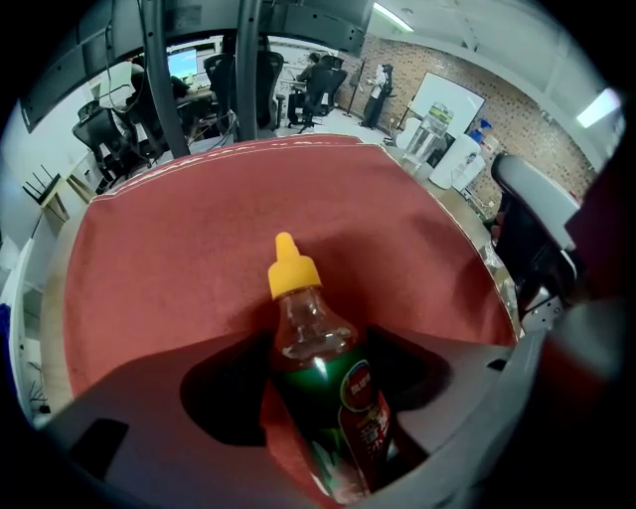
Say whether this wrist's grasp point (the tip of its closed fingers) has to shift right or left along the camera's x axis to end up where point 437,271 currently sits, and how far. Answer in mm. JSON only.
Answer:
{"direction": "right", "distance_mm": 149}

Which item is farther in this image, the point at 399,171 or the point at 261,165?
the point at 399,171

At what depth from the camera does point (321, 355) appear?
5.8cm

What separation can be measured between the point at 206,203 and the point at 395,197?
273mm

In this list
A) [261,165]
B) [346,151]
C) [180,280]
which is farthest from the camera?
[346,151]

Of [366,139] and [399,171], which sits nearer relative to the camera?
[399,171]

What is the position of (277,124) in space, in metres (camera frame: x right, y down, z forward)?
(-0.389, -1.299, 1.236)

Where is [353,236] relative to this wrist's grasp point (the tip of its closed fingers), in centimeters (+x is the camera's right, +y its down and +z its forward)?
(3.4, -7.1, 5.4)

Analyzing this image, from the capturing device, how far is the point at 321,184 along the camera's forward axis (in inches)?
7.88

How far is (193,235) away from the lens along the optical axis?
0.130 metres

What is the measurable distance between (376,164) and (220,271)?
325 millimetres

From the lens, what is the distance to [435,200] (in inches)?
10.16

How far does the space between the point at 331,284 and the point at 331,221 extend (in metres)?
0.075

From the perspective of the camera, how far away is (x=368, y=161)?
0.271 m

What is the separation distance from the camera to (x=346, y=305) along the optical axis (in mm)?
128

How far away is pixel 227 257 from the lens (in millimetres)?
126

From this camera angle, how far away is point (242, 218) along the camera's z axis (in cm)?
15.0

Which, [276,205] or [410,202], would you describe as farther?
[410,202]

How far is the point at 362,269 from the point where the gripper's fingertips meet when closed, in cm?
6.3

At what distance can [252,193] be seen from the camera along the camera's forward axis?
17.0cm

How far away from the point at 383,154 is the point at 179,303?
45.4 cm

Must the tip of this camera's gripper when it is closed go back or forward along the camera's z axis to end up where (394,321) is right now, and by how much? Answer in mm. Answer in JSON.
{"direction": "forward", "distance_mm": 22}

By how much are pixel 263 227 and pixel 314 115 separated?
2.709 metres

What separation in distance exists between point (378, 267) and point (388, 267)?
1.3 centimetres

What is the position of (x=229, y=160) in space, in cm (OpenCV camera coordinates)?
(-13.9, -14.6, 19.9)

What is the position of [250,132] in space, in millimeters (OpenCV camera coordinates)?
(-207, -381, 382)

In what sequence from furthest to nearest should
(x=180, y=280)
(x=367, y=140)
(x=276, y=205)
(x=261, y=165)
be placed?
(x=367, y=140) → (x=261, y=165) → (x=276, y=205) → (x=180, y=280)
